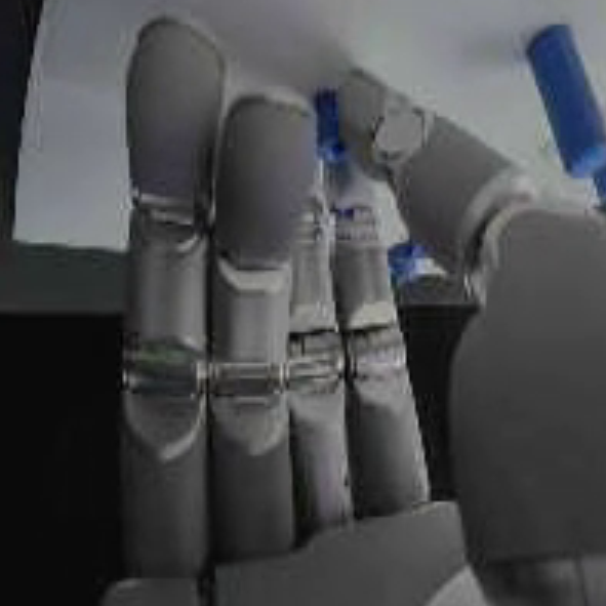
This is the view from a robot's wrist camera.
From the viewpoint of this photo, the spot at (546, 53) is 10.2 centimeters away.
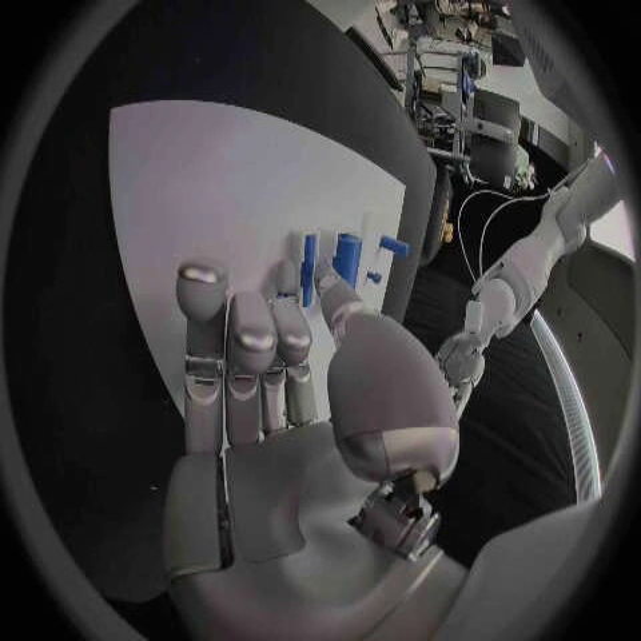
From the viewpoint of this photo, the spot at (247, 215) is 10.1 centimeters away.
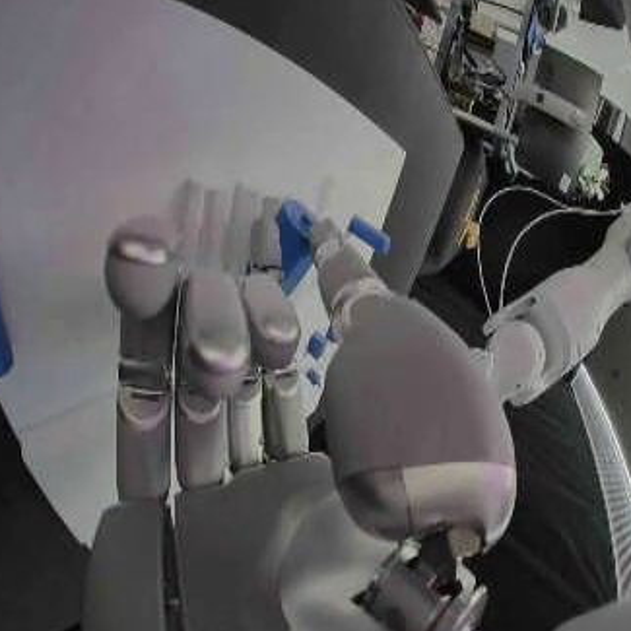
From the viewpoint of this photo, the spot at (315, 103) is 15.0 centimeters away.
